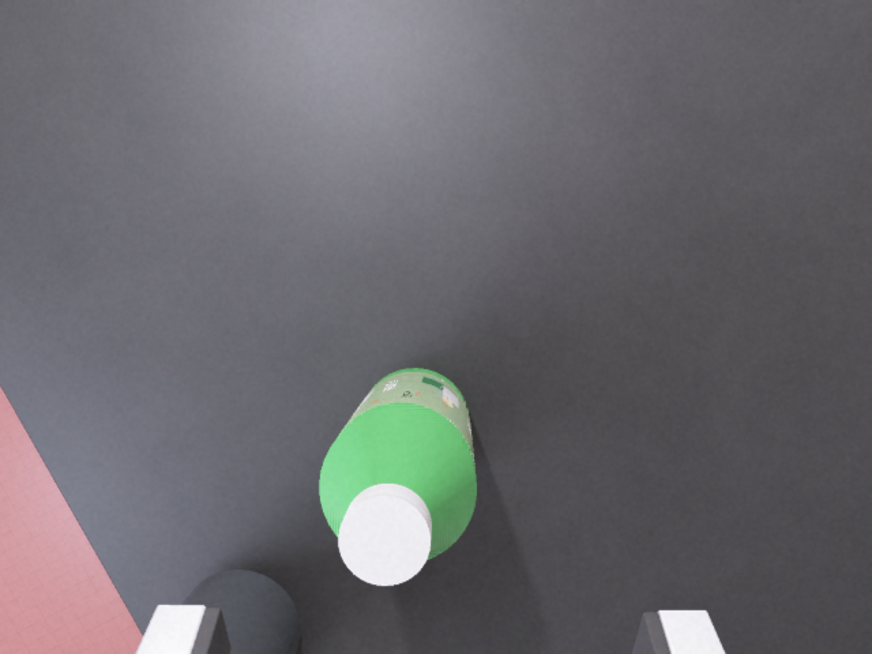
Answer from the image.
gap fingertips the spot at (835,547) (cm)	39
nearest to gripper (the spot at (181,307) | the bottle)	bottle
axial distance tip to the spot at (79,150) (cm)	32
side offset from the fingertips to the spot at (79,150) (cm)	20 left
